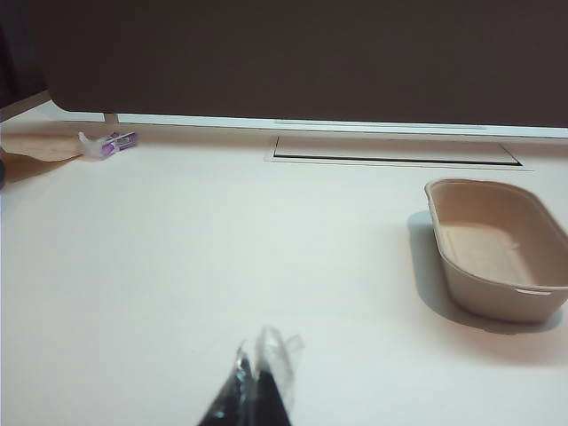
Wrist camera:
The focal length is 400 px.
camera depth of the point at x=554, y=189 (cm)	54
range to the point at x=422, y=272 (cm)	38
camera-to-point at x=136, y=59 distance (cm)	69
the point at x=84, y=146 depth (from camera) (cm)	62
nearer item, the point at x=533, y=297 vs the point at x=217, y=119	point at x=533, y=297
